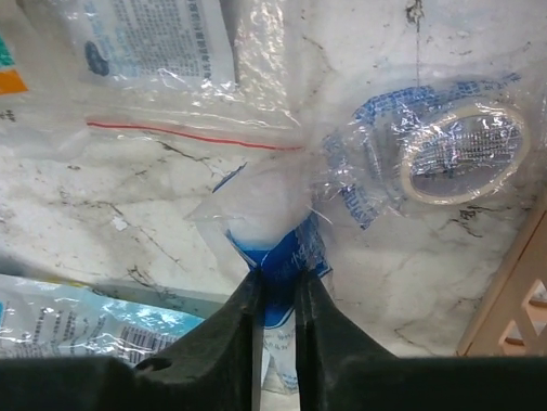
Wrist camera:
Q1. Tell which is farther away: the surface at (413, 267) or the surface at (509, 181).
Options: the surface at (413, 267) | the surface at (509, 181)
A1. the surface at (413, 267)

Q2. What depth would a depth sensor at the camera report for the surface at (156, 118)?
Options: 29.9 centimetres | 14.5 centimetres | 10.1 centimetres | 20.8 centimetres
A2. 14.5 centimetres

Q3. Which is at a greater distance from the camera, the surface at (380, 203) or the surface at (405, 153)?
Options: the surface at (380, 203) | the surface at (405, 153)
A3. the surface at (380, 203)

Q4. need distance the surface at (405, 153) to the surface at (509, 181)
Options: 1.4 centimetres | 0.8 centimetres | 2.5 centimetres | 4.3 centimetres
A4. 4.3 centimetres

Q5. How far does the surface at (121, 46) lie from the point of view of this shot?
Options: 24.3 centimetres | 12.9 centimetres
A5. 12.9 centimetres

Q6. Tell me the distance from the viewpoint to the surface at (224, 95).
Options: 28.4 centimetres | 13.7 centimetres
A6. 13.7 centimetres

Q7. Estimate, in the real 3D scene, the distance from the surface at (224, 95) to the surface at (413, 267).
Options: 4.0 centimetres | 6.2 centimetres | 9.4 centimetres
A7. 9.4 centimetres

